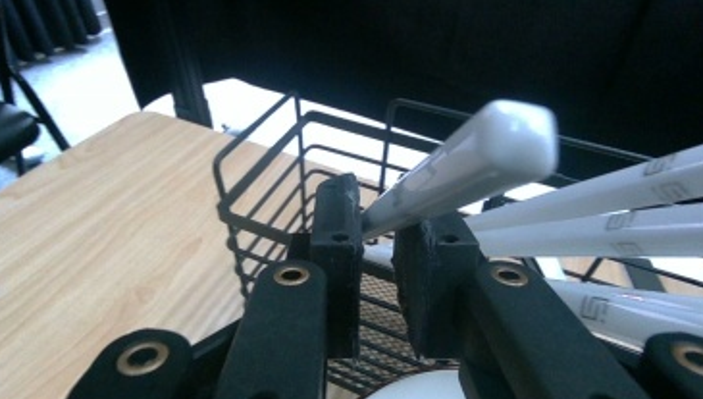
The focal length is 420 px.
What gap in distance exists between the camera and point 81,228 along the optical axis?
0.322 metres

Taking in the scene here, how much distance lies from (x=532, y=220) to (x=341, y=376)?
0.578ft

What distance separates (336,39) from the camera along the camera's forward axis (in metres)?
1.190

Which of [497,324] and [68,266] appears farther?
[68,266]

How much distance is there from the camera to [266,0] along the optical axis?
4.000 ft

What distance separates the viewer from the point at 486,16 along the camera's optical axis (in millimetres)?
990

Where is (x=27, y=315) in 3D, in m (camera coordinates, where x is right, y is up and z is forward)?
(-0.211, -0.076, 0.264)

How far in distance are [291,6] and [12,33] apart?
138.1 centimetres

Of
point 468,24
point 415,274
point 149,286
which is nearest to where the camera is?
point 415,274

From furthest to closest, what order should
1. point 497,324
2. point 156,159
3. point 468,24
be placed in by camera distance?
point 468,24, point 156,159, point 497,324

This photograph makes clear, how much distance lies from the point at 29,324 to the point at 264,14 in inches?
46.39

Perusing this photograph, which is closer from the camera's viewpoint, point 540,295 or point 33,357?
point 540,295

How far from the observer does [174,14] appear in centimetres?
117.8

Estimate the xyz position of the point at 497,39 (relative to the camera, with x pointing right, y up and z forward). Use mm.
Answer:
(349, 383, 1007)

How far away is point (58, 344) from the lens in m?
0.251

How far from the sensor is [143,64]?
1222 mm

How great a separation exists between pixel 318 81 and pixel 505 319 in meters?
1.302

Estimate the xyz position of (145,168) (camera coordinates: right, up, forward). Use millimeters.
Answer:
(-191, 29, 380)

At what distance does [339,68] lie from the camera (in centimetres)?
124.0

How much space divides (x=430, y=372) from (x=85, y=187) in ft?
1.132

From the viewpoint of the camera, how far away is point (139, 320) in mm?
266

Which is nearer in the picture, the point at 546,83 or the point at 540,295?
the point at 540,295

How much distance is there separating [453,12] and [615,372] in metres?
1.094
